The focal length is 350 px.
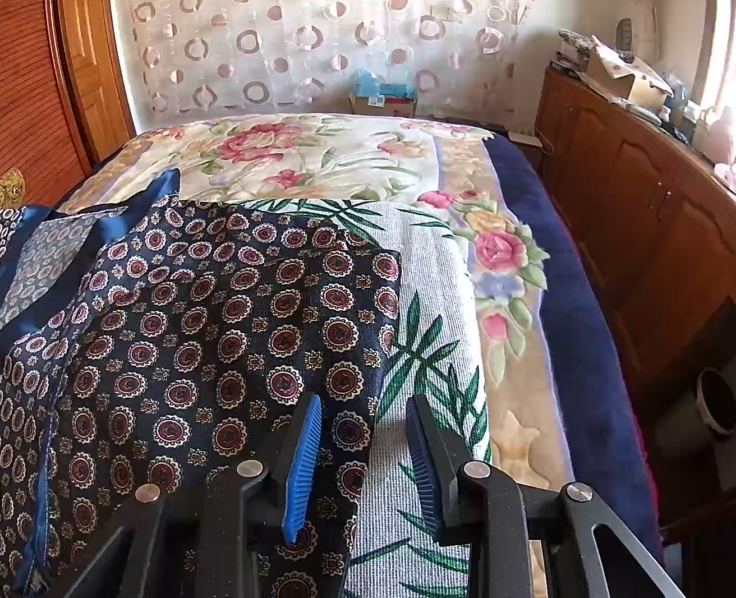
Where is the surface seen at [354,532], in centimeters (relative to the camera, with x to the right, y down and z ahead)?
(-0.4, 7.4, 9.4)

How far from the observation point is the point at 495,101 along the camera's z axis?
151.5 cm

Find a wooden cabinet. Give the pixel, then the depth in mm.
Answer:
(646, 187), 825 mm

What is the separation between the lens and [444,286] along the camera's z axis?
16.8 cm

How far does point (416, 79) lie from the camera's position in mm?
1485

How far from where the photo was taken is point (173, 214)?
0.630 ft

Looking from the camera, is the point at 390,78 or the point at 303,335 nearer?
the point at 303,335

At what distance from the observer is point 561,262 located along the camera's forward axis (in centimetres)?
58.9

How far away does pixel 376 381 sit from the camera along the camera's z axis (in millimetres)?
127

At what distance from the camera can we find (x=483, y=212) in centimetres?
68.2

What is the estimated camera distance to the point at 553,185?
1.471m

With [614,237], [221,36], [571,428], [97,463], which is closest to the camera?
[97,463]

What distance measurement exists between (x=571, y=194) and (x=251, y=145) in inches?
50.77

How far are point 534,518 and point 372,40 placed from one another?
184.3 cm

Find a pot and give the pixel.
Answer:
(713, 400)

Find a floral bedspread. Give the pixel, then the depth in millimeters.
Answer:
(309, 159), 838 millimeters

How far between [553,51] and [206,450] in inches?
78.81

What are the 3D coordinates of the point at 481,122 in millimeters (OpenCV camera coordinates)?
(581, -912, 1584)

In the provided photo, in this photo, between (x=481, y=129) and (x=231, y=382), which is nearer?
(x=231, y=382)

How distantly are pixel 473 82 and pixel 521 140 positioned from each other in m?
0.381
